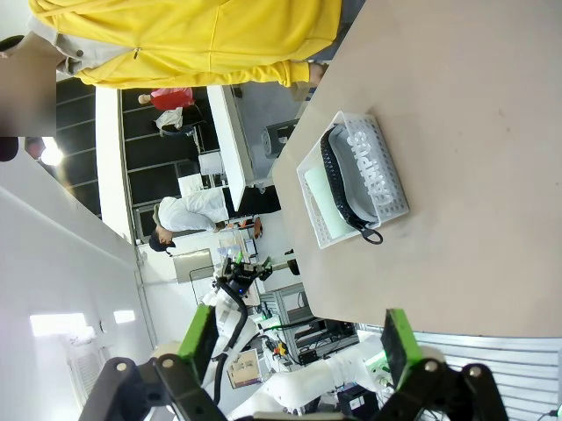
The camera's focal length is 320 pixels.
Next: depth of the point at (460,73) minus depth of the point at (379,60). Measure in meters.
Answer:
-0.142 m.
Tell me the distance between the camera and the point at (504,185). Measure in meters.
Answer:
0.322 m.
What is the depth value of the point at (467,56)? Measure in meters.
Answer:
0.322 m.
